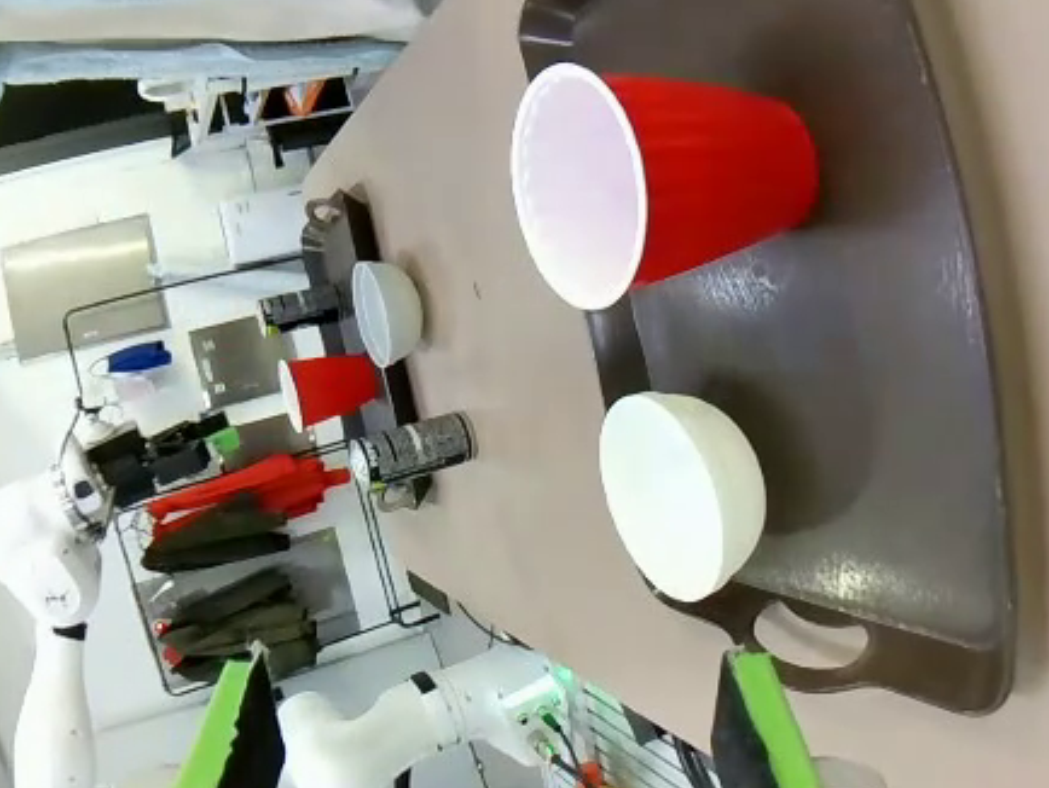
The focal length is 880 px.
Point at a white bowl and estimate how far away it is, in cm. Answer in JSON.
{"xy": [682, 482], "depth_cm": 42.4}
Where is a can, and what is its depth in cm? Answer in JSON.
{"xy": [431, 445], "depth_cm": 87.2}
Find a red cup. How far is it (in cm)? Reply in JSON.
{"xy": [646, 175], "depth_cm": 29.0}
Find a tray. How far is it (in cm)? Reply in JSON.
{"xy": [835, 337], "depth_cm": 37.3}
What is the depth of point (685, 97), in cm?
31.1
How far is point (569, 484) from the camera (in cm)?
68.9
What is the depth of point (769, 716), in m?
0.114
